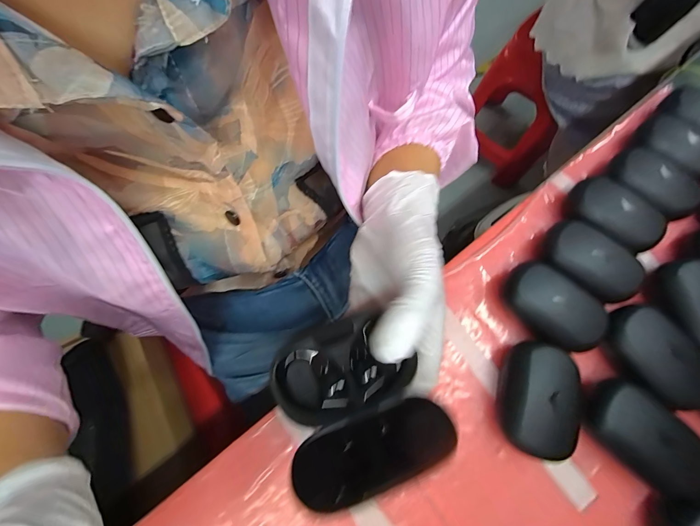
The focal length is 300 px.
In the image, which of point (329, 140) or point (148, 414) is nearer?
point (329, 140)

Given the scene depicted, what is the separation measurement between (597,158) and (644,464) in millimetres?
304

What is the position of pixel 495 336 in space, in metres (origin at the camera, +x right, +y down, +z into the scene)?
(0.133, 0.067, 0.274)

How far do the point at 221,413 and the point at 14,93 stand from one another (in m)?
0.511

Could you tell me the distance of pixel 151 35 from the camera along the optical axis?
0.118 metres

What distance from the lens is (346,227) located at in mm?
355

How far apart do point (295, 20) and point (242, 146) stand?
0.075 meters

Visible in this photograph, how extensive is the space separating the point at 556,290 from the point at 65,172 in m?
0.336

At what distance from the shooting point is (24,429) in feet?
0.645

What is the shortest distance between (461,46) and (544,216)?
184 mm

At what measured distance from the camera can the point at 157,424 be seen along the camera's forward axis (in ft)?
1.363

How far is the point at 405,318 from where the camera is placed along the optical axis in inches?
5.65

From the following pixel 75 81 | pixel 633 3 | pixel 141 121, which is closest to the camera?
pixel 75 81

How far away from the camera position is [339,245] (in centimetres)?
34.7

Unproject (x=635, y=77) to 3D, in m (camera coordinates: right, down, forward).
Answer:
(0.656, -0.425, 0.685)

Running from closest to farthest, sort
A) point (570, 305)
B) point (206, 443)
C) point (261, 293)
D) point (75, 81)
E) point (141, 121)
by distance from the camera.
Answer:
point (75, 81), point (141, 121), point (570, 305), point (261, 293), point (206, 443)

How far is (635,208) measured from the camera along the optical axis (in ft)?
0.929

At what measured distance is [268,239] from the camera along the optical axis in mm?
203

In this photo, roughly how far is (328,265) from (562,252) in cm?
22.7

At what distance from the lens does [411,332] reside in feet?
0.459

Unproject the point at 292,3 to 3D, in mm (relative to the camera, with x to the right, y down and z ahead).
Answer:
(-23, -102, 117)

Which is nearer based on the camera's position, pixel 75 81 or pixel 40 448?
pixel 75 81

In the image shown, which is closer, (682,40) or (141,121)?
(141,121)
